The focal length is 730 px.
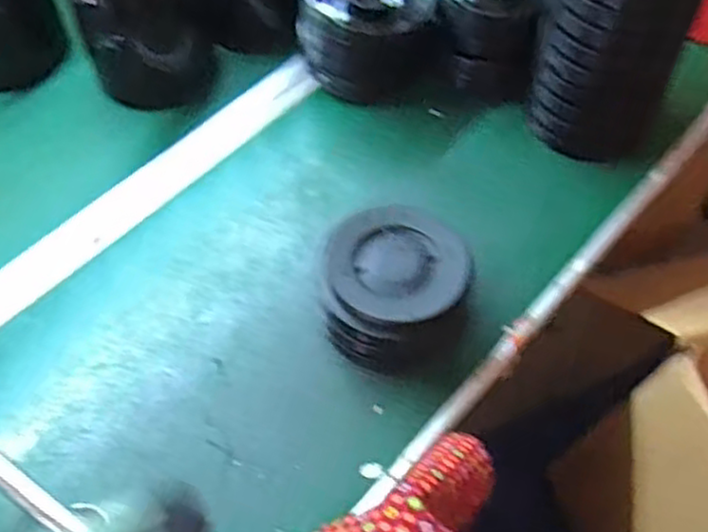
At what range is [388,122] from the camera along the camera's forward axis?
0.729 m

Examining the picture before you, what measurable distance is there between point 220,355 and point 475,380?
20.7cm

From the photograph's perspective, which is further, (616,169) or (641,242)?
(641,242)

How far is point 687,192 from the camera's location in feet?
4.412

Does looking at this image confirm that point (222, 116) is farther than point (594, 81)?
Yes

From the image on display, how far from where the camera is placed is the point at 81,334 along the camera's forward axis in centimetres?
61.0

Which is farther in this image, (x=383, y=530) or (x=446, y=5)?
(x=446, y=5)

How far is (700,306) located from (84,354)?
545 mm

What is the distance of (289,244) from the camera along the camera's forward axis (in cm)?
66.3

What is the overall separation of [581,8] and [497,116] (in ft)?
0.430

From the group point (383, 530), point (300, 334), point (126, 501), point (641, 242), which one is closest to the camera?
point (383, 530)

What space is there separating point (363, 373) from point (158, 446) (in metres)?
0.167

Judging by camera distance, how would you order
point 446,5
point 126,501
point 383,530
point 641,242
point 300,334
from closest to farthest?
point 383,530 < point 126,501 < point 300,334 < point 446,5 < point 641,242

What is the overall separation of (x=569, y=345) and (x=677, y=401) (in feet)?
2.923

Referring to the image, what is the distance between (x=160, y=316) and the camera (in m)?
0.616

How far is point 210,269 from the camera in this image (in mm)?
645

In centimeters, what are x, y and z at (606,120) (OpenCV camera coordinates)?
(23.5, -13.5, 68.0)

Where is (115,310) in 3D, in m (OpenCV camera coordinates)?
(-0.202, 0.037, 0.619)

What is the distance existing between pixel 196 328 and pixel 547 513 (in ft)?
1.363

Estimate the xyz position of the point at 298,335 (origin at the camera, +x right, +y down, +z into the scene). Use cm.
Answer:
(-4.6, 5.8, 61.0)

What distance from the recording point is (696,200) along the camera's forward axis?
1409mm

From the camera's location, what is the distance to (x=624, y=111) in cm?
68.7

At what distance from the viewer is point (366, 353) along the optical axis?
0.597 meters
